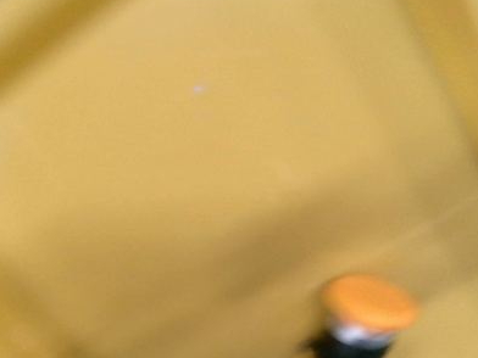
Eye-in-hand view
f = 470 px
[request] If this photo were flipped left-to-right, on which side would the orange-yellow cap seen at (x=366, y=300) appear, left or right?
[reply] Left
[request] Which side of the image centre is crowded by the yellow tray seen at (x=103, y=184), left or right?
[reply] Left
